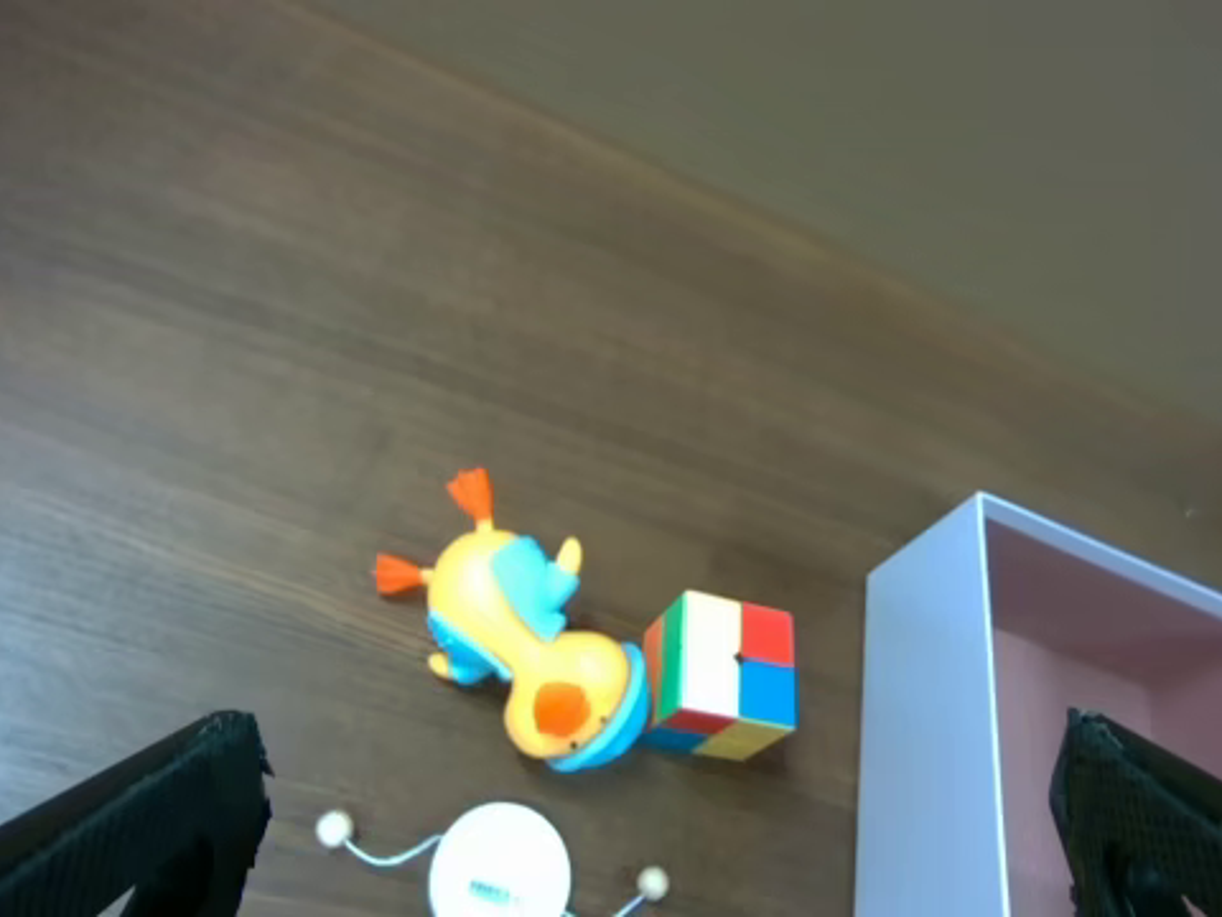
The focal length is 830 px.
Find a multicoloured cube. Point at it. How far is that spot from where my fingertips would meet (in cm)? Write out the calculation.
Where the fingertips would meet: pixel (654, 752), depth ≈ 9.5 cm
Multicoloured cube: pixel (721, 661), depth ≈ 32.5 cm
Forward = object depth - fingertip depth = 32.5 - 9.5 = 23.0 cm
Right of the fingertips ≈ 2.4 cm
Down from the fingertips ≈ 4.5 cm
Total distance = sqrt(forward^2 + right^2 + down^2) = sqrt(23.0^2 + 2.4^2 + 4.5^2) = 23.6 cm
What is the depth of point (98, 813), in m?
0.069
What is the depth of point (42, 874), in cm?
6.3
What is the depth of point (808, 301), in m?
0.555
